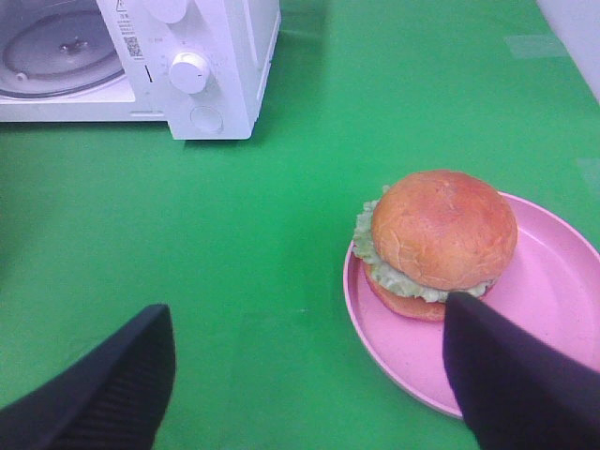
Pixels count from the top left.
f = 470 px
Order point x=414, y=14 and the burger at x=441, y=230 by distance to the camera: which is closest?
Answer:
The burger at x=441, y=230
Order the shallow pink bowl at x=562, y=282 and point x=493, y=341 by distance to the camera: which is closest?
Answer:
Point x=493, y=341
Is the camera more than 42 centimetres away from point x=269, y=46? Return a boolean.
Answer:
True
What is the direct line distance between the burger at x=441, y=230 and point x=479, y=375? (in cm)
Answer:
23.3 centimetres
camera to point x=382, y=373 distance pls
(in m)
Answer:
0.362 metres
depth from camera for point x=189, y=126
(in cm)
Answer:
52.4 centimetres
